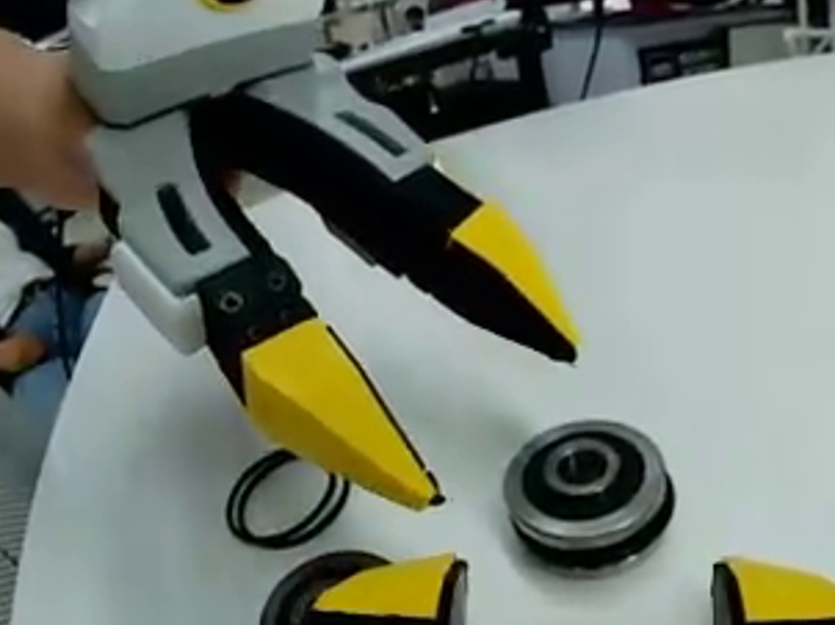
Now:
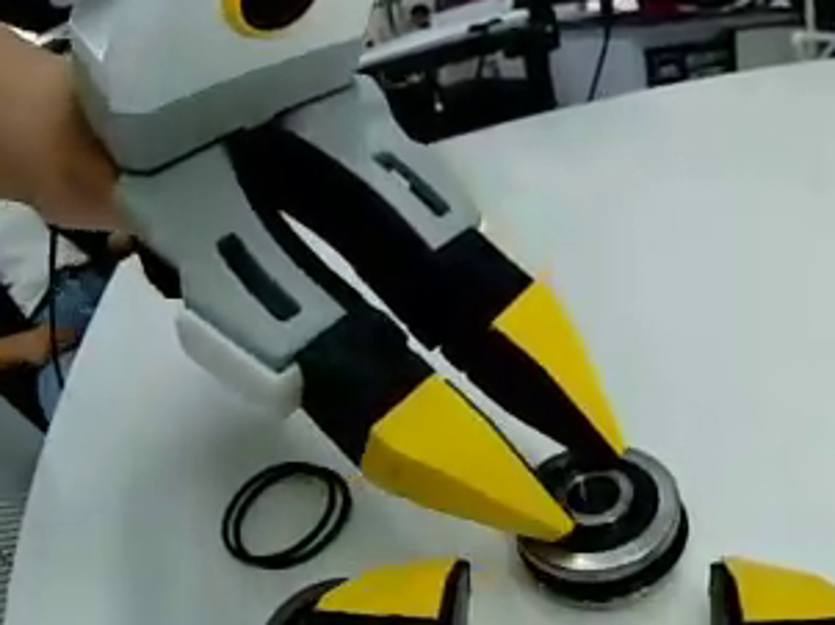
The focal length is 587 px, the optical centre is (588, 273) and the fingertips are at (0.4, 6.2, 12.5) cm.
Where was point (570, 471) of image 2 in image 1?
[560, 445]
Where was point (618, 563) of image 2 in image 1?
[607, 530]
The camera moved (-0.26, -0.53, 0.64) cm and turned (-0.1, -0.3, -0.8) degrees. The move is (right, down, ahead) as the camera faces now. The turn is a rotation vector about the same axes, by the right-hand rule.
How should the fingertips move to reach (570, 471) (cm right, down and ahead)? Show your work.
In image 1: (560, 445)
Lens distortion: small
With the camera's turn undone = (560, 445) rotated by (0.1, 0.3, 0.8) degrees = (561, 443)
Shift in y = 443 - 471 = -28 px
Pixels from centre = 443 - 273 = 170 px
Depth = (focal length · move down - pixels from centre · move ahead) / shift = (587 · (-0.53) - 170 · 0.64) / (-28) = (-311.11 - 108.8) / (-28) = -419.91 / (-28) = 15.0 cm
Right of the camera ≈ -0.5 cm
Down from the camera ≈ 5.3 cm
From the fingertips = (right, down, depth) - fingertips = (-0.5, 5.3, 15.0) - (0.4, 6.2, 12.5) = (-0.9, -0.9, 2.5) cm
Between the fingers? no
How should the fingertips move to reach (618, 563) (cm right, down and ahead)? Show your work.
In image 1: (607, 530)
Lens distortion: too large to triangulate
Depth by eye ≈ 11.9 cm
Right of the camera ≈ 0.7 cm
Down from the camera ≈ 6.4 cm
From the fingertips = (right, down, depth) - fingertips = (0.7, 6.4, 11.9) - (0.4, 6.2, 12.5) = (0.3, 0.2, -0.6) cm
Between the fingers? yes
